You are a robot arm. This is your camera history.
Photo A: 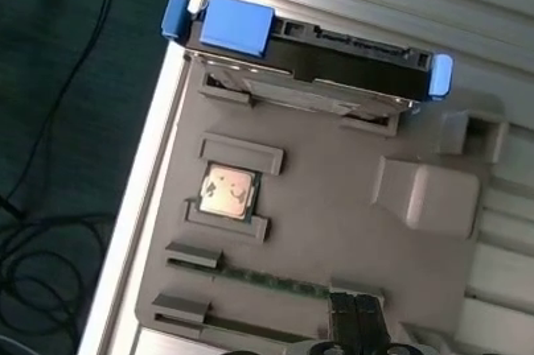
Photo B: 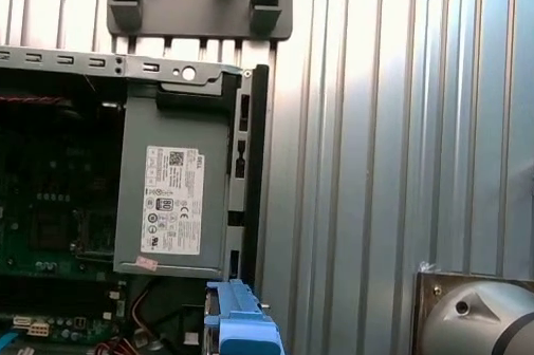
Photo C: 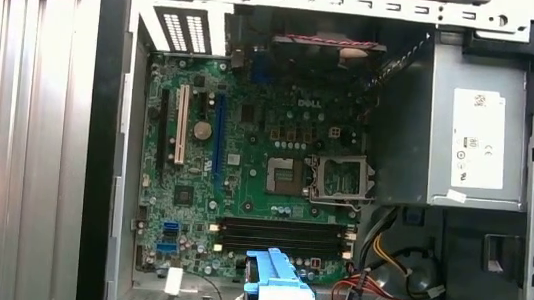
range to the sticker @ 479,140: 31.2 cm.
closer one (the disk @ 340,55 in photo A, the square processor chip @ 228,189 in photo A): The disk.
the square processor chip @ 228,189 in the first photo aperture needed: 3.7 cm.
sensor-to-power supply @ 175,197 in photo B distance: 30.4 cm.
